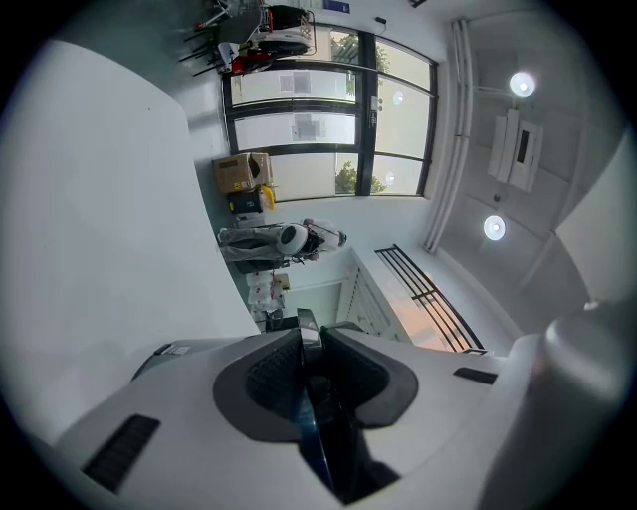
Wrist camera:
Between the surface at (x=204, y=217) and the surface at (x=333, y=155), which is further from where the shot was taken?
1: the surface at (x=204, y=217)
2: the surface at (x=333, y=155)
2: the surface at (x=333, y=155)
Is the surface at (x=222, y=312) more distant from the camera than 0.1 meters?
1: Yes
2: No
1: Yes
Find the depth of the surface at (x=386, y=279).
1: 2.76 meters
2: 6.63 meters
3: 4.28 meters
1: 2.76 meters
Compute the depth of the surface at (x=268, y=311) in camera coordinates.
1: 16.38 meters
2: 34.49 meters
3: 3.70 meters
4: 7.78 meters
3: 3.70 meters
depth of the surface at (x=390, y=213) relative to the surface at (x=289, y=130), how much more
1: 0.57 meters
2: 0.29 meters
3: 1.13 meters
3: 1.13 meters
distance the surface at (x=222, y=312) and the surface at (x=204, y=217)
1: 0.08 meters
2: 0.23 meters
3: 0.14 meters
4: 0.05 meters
2: 0.23 meters
